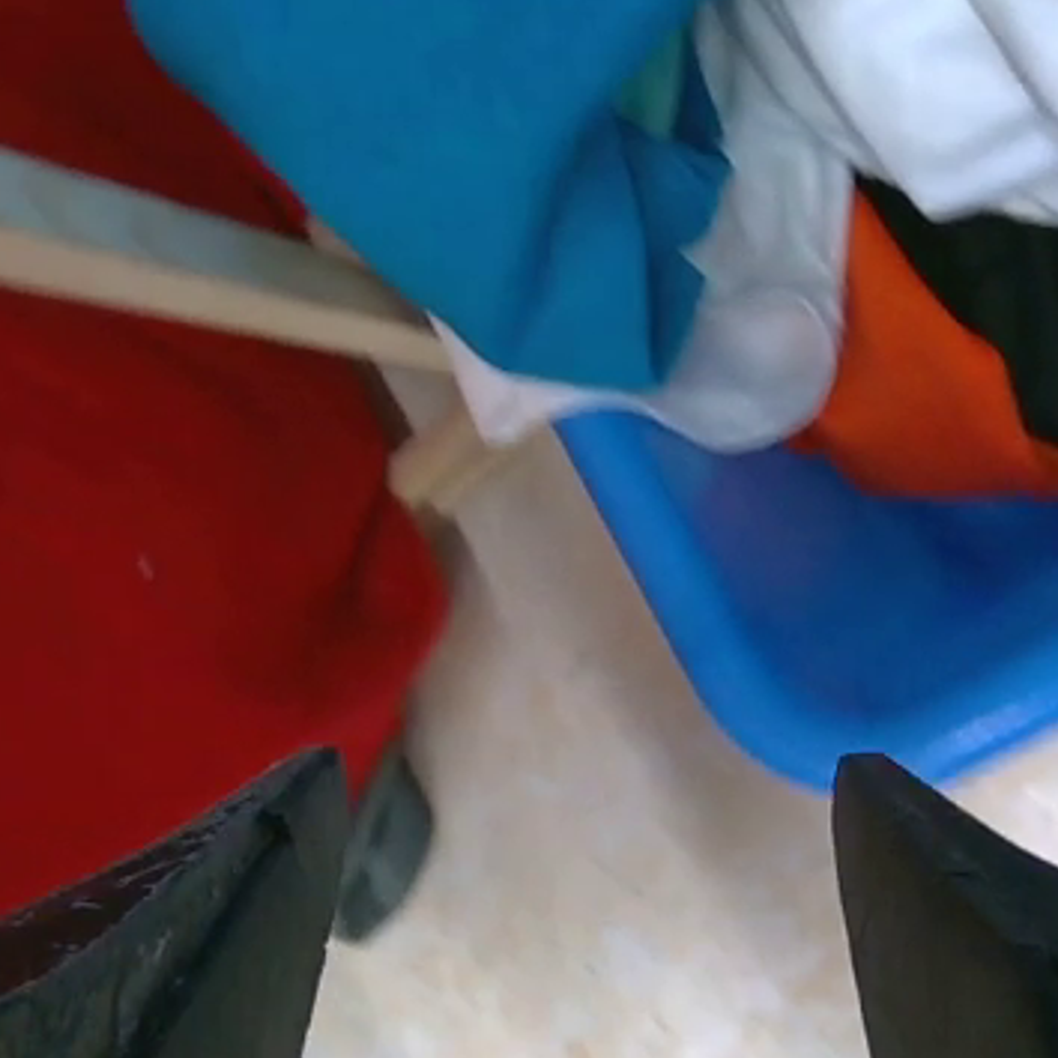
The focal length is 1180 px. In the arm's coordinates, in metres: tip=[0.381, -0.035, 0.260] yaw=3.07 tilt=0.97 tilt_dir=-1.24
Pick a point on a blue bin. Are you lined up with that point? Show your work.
Blue bin: pixel (844, 623)
Spot straight below the gripper: (871, 711)
Error right in the picture ≈ -0.018 m
Error up in the picture ≈ 0.019 m
Picture right, in the arm's axes = (cos(yaw), sin(yaw)) = (cos(3.07), sin(3.07)) = (-0.997, 0.072)
Picture up, in the arm's axes = (-sin(yaw), cos(yaw)) = (-0.072, -0.997)
Move = error right × picture right + error up × picture up = -0.018 × (-0.997, 0.072) + 0.019 × (-0.072, -0.997) = (0.017, -0.020) m
Goal = tip + move = (0.381, -0.035) + (0.017, -0.020) = (0.398, -0.055) m
Distance to move = √(0.017² + (-0.020)²) = 0.026 m
Lined up (within 0.02 m)? 0.026 ≥ 0.02, so no
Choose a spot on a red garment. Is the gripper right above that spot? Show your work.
Red garment: pixel (28, 566)
Spot straight below the gripper: (871, 711)
Error right in the picture ≈ -0.165 m
Error up in the picture ≈ 0.029 m
Picture right, in the arm's axes = (cos(yaw), sin(yaw)) = (cos(3.07), sin(3.07)) = (-0.997, 0.072)
Picture up, in the arm's axes = (-sin(yaw), cos(yaw)) = (-0.072, -0.997)
Move = error right × picture right + error up × picture up = -0.165 × (-0.997, 0.072) + 0.029 × (-0.072, -0.997) = (0.162, -0.041) m
Goal = tip + move = (0.381, -0.035) + (0.162, -0.041) = (0.543, -0.076) m
Distance to move = √(0.162² + (-0.041)²) = 0.167 m
Lined up (within 0.02 m)? 0.167 ≥ 0.02, so no
